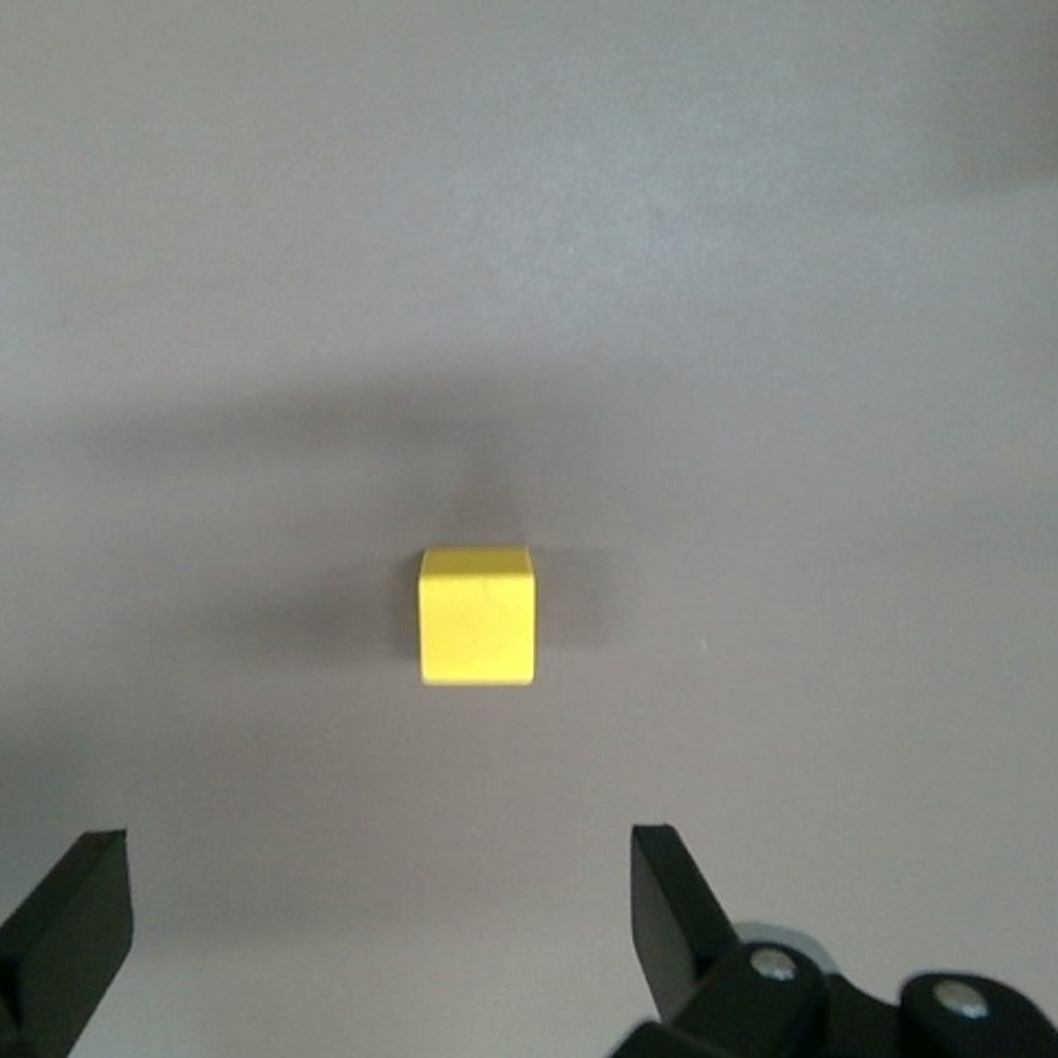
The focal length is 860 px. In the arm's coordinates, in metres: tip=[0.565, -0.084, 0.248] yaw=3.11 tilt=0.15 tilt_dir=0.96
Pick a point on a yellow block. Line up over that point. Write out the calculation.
Yellow block: at (472, 589)
Going straight down, the gripper lands at: (451, 532)
Gap right in the image ≈ 0.011 m
Gap up in the image ≈ -0.015 m
Image right, in the arm's axes = (cos(yaw), sin(yaw)) = (cos(3.11), sin(3.11)) = (-1.000, 0.032)
Image up, in the arm's axes = (-sin(yaw), cos(yaw)) = (-0.032, -1.000)
Move = gap right · image right + gap up · image up = 0.011 · (-1.000, 0.032) + (-0.015) · (-0.032, -1.000) = (-0.011, 0.015) m
New position = tip + move = (0.565, -0.084) + (-0.011, 0.015) = (0.554, -0.069) m
Length of the move = √((-0.011)² + 0.015²) = 0.019 m
Lined up to begin with (within 0.02 m)? 0.019 < 0.02, so yes
